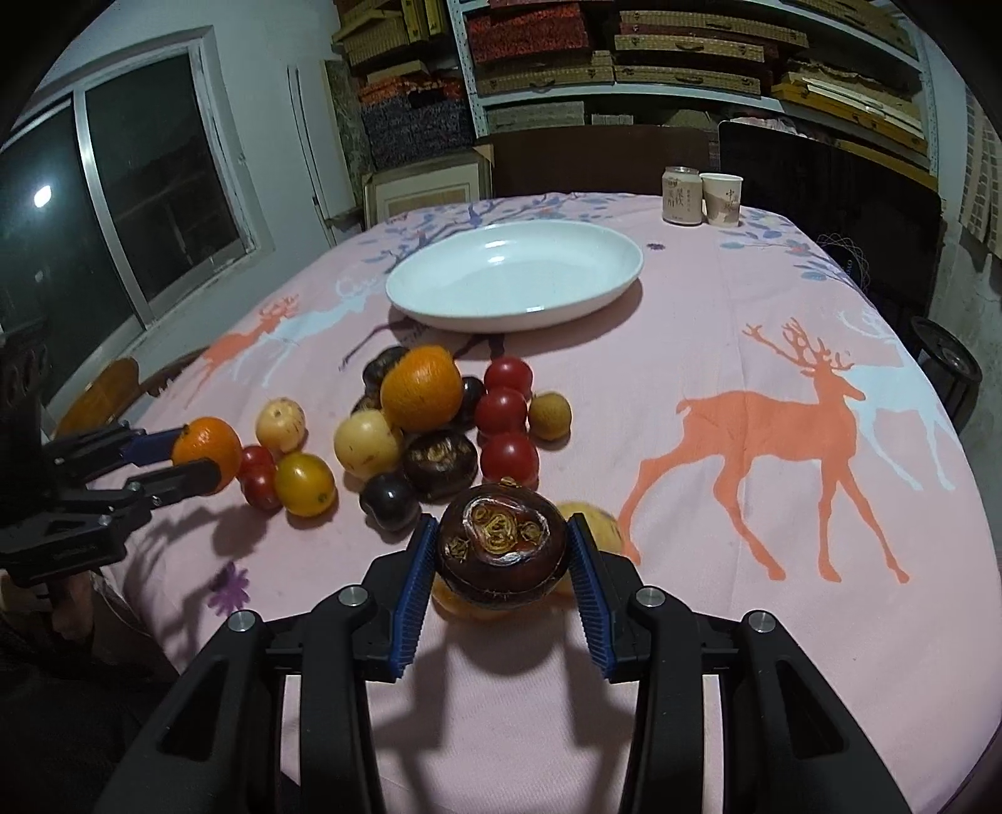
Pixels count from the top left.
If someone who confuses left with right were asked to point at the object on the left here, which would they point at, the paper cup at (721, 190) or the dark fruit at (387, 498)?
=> the paper cup
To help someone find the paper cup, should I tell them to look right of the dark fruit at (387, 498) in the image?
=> yes
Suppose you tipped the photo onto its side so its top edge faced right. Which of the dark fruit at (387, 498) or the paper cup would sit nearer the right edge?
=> the paper cup
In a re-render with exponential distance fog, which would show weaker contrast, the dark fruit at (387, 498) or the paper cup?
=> the paper cup
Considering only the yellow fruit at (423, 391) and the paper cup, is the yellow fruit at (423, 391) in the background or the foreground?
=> the foreground
